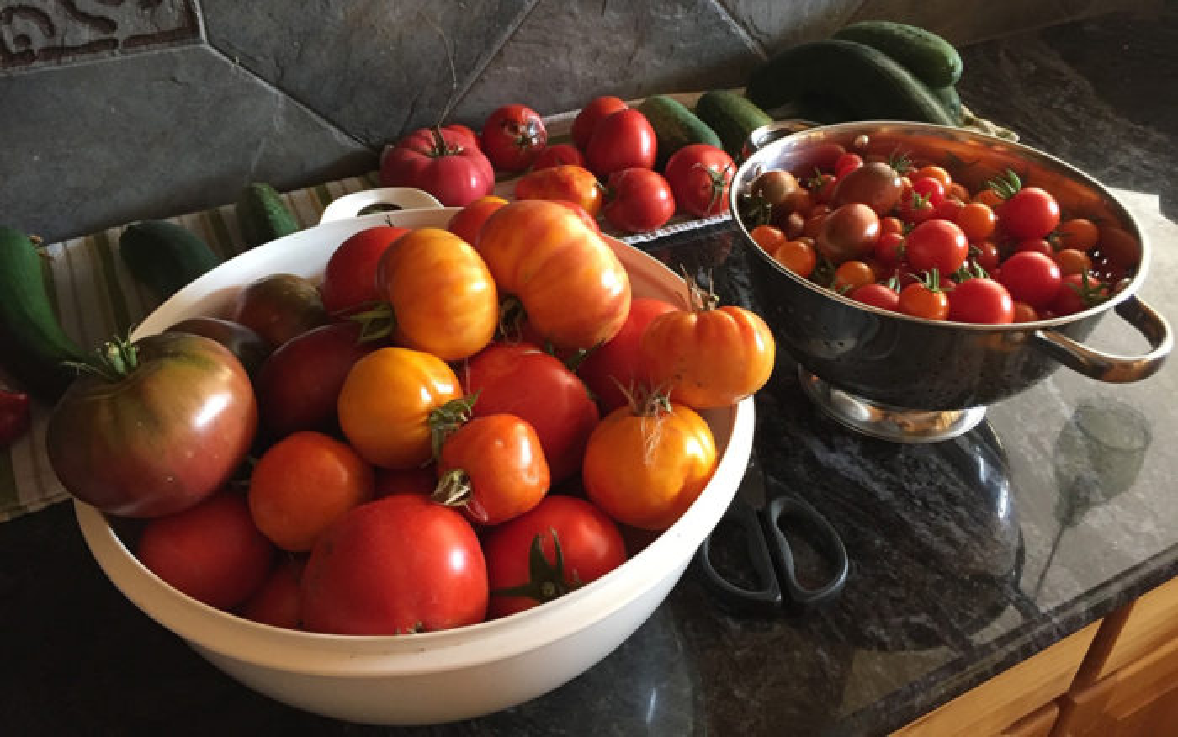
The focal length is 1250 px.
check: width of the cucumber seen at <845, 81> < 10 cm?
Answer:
yep
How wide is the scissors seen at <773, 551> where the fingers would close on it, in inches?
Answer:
about 2.9 in
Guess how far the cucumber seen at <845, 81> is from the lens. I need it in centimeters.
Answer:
about 112.0 cm
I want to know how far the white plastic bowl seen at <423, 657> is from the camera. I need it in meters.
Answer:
about 0.518 m
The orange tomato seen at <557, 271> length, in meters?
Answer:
about 0.083 m
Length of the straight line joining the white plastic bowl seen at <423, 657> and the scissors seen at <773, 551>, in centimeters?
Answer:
about 24.4 cm
